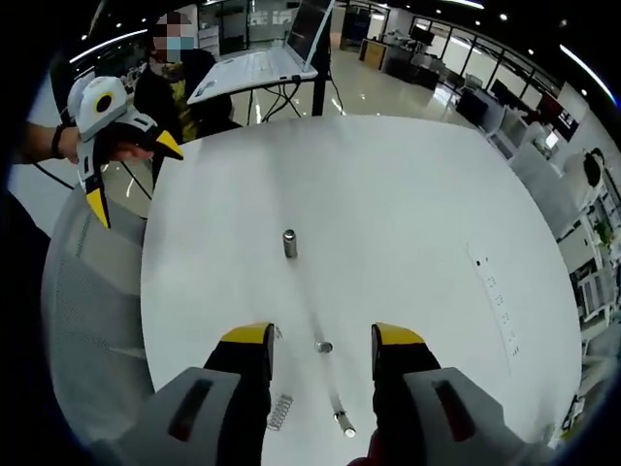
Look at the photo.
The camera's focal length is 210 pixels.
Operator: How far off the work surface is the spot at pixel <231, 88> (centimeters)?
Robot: Its height is 13.5 centimetres.
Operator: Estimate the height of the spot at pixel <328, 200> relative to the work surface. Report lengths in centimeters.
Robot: Its height is 0.0 centimetres.
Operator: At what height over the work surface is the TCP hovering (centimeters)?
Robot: I'd estimate 12.4 centimetres.
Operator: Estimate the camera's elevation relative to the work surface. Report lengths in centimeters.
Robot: It's 26.3 centimetres up.
